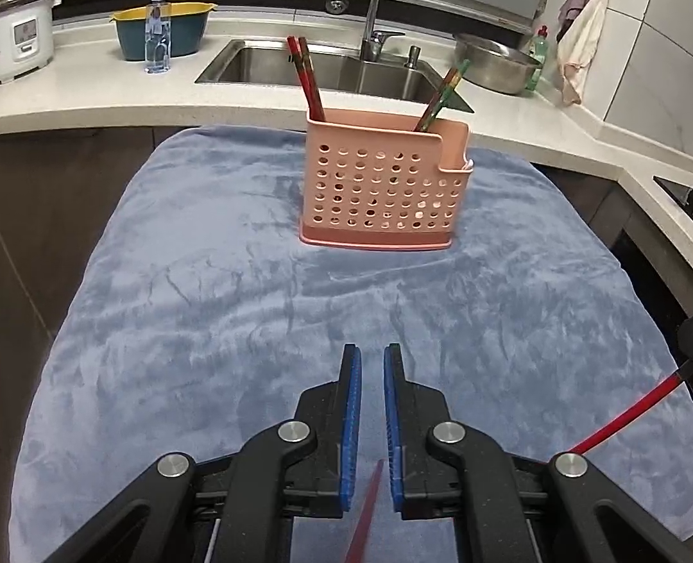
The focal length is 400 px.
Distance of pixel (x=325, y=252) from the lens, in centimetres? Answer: Along the camera's viewing axis, pixel (x=325, y=252) is 44.0 cm out.
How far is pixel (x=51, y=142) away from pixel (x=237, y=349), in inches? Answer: The distance separating pixel (x=51, y=142) and pixel (x=237, y=349) is roughly 24.9 in.
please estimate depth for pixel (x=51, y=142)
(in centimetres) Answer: Pixel (x=51, y=142) lies at roughly 57.8 cm from the camera.
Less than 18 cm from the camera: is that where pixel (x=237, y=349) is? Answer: No
